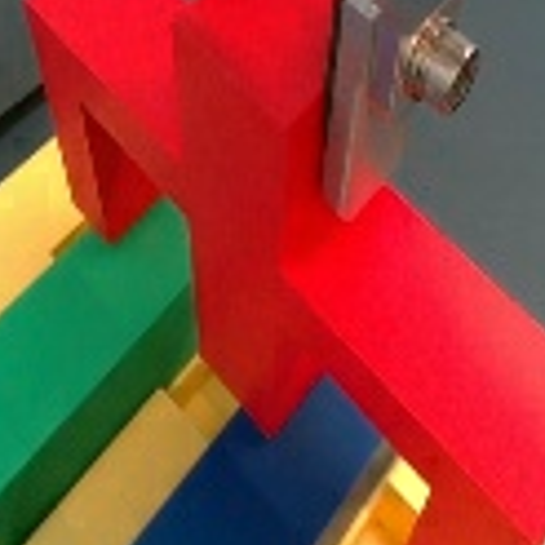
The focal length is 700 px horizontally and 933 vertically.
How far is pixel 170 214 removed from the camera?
0.240 metres

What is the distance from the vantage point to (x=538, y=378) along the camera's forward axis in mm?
137

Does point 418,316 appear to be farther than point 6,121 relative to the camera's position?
No

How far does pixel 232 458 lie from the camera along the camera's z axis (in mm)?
198

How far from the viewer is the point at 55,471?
8.39 inches

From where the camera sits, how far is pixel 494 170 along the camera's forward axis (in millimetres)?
366

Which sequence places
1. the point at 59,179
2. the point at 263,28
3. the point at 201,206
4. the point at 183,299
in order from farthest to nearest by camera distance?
the point at 59,179 → the point at 183,299 → the point at 201,206 → the point at 263,28

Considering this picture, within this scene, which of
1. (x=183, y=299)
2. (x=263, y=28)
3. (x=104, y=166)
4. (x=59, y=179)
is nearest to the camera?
(x=263, y=28)

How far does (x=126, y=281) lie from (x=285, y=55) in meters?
0.115

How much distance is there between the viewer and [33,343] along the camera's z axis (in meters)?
0.214

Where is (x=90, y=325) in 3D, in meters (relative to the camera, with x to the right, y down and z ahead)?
(-0.058, 0.013, 0.218)

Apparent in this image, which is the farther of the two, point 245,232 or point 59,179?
point 59,179

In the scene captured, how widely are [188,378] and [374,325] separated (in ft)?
0.421

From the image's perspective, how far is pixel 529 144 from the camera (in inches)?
14.76

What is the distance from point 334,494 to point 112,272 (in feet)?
0.295

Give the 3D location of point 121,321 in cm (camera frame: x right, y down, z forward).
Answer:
(-4.8, 1.2, 21.9)

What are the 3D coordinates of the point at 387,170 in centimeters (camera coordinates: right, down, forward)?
(2.3, -1.6, 14.2)

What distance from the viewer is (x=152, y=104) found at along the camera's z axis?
164mm

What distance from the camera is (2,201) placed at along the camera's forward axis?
0.273 metres

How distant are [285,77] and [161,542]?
106 mm

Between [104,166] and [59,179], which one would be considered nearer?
[104,166]

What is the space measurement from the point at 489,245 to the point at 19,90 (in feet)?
0.821
